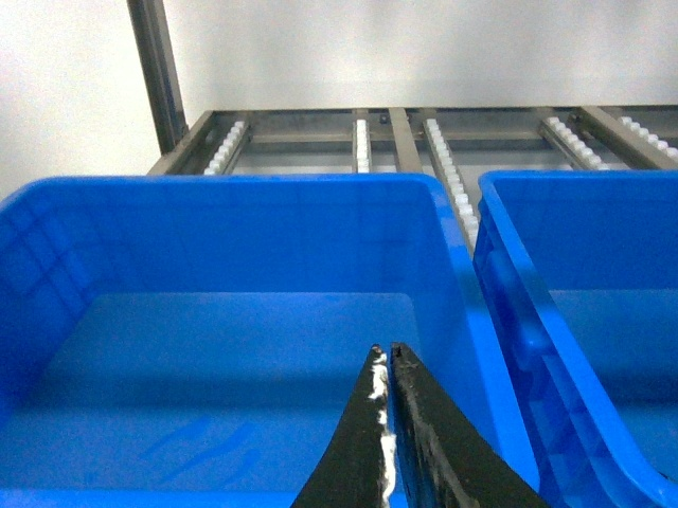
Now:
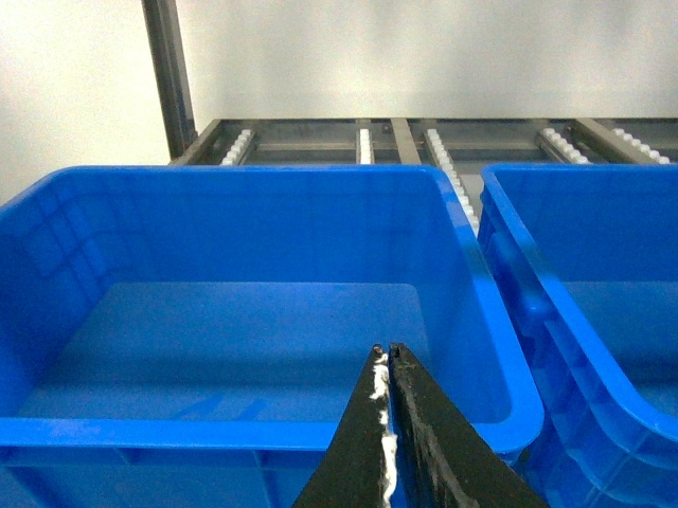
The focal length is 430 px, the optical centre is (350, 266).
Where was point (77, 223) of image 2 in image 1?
[57, 236]
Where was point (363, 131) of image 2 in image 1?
[360, 122]
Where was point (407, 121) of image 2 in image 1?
[405, 111]
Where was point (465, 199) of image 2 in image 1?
[464, 197]
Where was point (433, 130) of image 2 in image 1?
[433, 120]
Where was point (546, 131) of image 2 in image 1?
[550, 120]
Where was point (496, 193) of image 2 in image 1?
[494, 206]
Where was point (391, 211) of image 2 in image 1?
[384, 221]
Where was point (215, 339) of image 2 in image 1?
[203, 355]
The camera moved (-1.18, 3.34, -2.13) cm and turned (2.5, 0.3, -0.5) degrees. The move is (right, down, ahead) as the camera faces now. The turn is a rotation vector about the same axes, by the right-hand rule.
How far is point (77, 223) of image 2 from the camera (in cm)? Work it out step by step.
In image 1: (57, 236)
Lens distortion: small
Corrected for the turn = (57, 236) rotated by (-2.5, -0.3, 0.5) degrees = (55, 252)
Shift in y = 252 − 223 = 29 px
Pixels from centre = 252 − 266 = -14 px
Depth = (focal length × move down − pixels from centre × move ahead) ÷ shift = (430 × 3.34 − (-14) × (-2.13)) ÷ 29 = (1436.2 − 29.82) ÷ 29 = 1406.38 ÷ 29 = 48.5 cm
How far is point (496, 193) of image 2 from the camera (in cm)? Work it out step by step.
In image 1: (494, 206)
Lens distortion: small
Corrected for the turn = (494, 206) rotated by (-2.5, -0.3, 0.5) degrees = (491, 226)
Shift in y = 226 − 193 = 33 px
Pixels from centre = 226 − 266 = -40 px
Depth = (focal length × move down − pixels from centre × move ahead) ÷ shift = (430 × 3.34 − (-40) × (-2.13)) ÷ 33 = (1436.2 − 85.2) ÷ 33 = 1351 ÷ 33 = 40.9 cm
